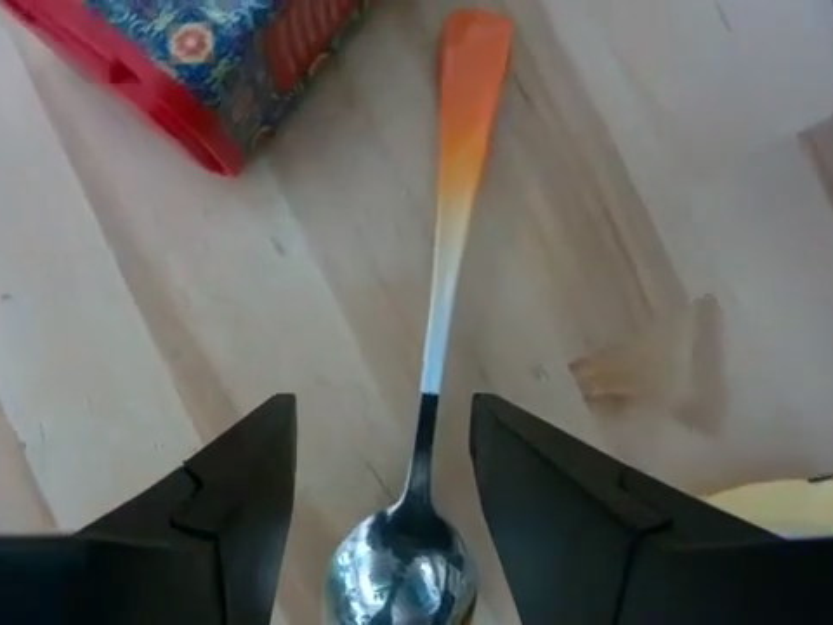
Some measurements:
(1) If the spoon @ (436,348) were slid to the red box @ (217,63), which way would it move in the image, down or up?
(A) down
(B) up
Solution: (B) up
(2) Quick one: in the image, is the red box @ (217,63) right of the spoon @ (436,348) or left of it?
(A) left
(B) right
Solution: (A) left
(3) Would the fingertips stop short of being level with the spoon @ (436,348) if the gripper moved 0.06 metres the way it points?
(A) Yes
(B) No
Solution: (B) No
